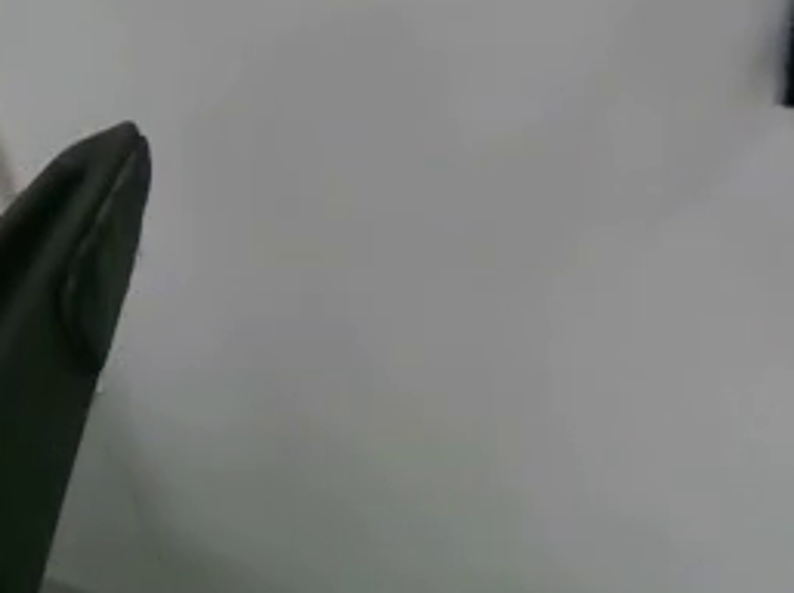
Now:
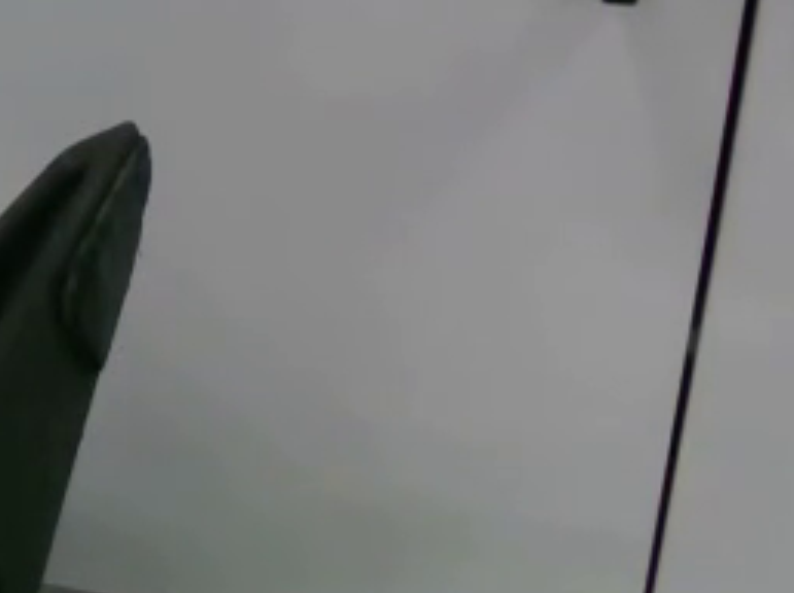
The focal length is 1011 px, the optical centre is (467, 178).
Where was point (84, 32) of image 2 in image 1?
[278, 105]
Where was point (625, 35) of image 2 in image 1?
out of view
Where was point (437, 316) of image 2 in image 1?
[589, 395]
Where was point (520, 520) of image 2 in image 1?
out of view
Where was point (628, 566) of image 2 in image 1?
out of view
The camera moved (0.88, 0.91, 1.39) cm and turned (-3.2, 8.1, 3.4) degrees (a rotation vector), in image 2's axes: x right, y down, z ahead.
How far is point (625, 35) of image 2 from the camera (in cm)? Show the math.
In image 1: out of view, so can't triangulate
Depth: about 32.8 cm
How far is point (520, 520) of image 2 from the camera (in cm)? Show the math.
In image 1: out of view, so can't triangulate
Depth: about 51.9 cm
